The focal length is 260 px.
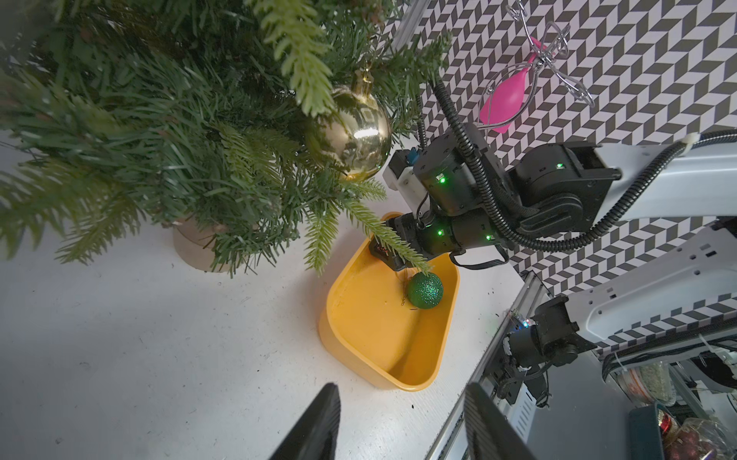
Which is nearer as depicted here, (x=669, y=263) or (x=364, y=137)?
(x=364, y=137)

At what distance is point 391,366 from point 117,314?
1.011 ft

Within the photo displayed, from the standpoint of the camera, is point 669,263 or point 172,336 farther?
point 669,263

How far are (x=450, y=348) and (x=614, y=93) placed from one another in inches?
22.84

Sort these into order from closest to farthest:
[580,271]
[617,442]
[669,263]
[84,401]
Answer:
[84,401] → [669,263] → [617,442] → [580,271]

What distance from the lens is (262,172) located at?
0.150m

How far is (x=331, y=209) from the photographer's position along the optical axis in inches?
6.63

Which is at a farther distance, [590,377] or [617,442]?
[590,377]

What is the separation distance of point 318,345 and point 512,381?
331 mm

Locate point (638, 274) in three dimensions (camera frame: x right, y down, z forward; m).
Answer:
(0.324, 0.042, 0.322)

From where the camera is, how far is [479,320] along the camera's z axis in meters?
0.515

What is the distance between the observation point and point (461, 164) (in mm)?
244

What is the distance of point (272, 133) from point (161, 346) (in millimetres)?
226

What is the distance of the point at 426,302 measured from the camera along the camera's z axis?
1.369ft

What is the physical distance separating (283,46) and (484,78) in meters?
0.707

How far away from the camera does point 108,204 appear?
0.364 ft

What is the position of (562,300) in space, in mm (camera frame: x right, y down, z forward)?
(279, 90, 395)

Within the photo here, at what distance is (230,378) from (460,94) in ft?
2.453

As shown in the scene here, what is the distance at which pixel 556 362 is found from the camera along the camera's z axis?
40.6 cm

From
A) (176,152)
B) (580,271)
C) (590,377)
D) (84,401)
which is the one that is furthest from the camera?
(580,271)

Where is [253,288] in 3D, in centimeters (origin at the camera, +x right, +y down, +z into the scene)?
(-15.8, 5.9, 31.8)

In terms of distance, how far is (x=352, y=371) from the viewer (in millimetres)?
332

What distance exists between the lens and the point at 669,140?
1.642 feet
